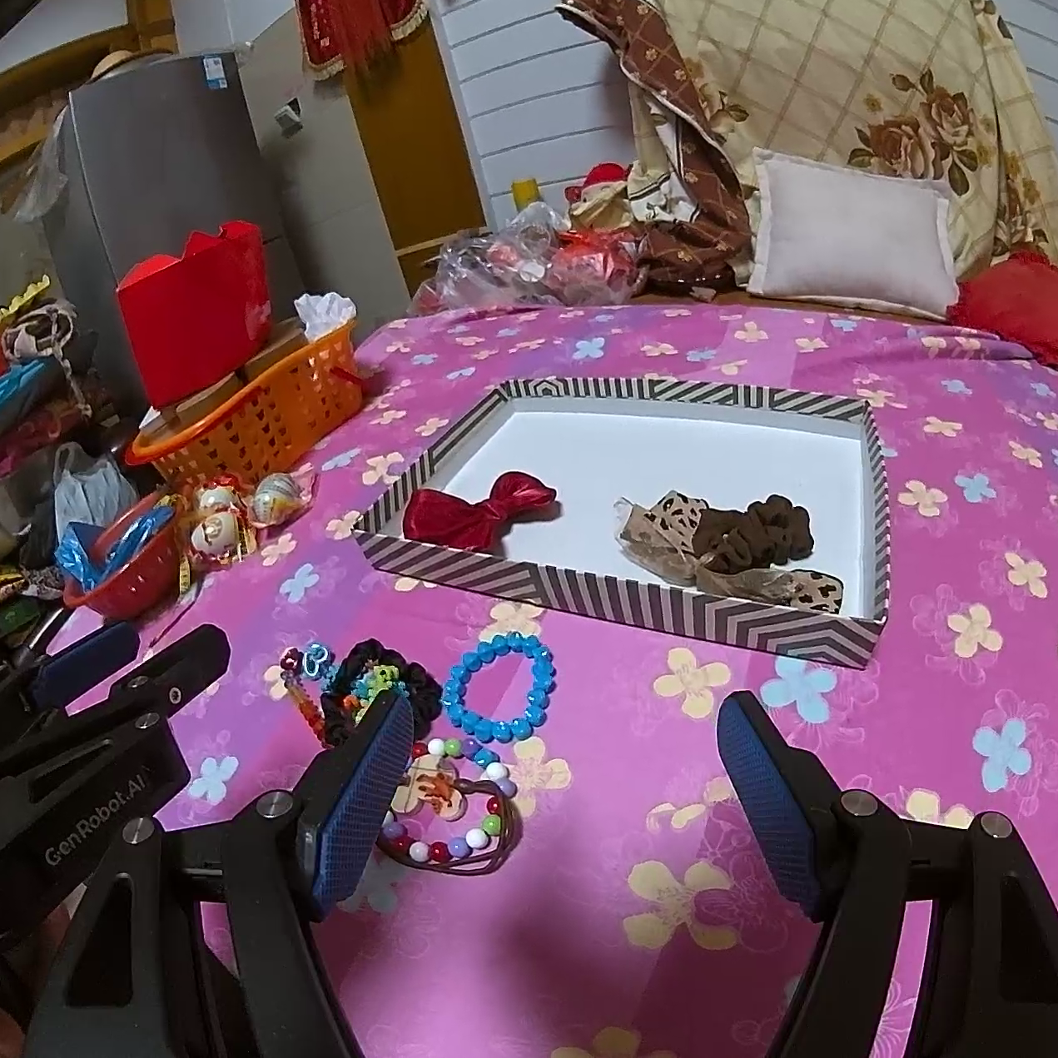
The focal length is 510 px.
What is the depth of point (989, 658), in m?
0.196
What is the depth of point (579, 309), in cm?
75.5
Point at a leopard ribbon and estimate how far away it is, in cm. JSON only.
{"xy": [670, 529], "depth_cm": 28.1}
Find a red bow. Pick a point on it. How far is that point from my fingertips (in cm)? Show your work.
Where the fingertips would meet: at (561, 708), depth ≈ 12.9 cm
Red bow: at (479, 509), depth ≈ 33.9 cm
Ahead = object depth - fingertip depth = 33.9 - 12.9 = 21.0 cm
Right of the fingertips ≈ -5.3 cm
Down from the fingertips ≈ -7.5 cm
Distance = sqrt(ahead^2 + right^2 + down^2) = sqrt(21.0^2 + (-5.3)^2 + (-7.5)^2) = 22.9 cm
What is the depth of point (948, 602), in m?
0.229
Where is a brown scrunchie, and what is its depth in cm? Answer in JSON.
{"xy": [774, 529], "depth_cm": 26.8}
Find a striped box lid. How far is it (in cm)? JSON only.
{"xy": [687, 608], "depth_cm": 23.8}
